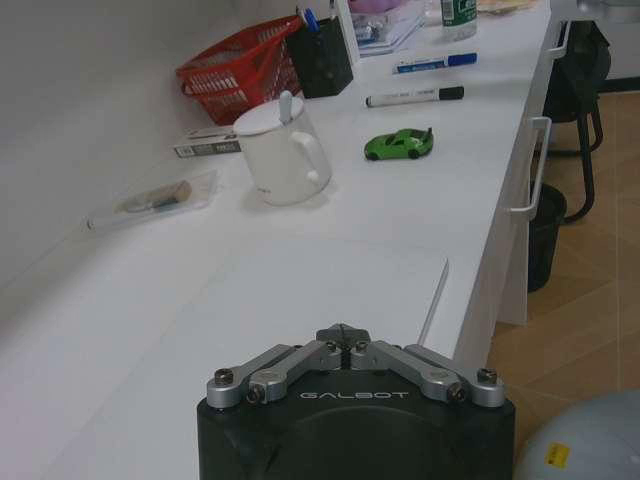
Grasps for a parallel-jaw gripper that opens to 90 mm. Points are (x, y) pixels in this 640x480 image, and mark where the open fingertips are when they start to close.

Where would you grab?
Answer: [[362, 154], [434, 152]]

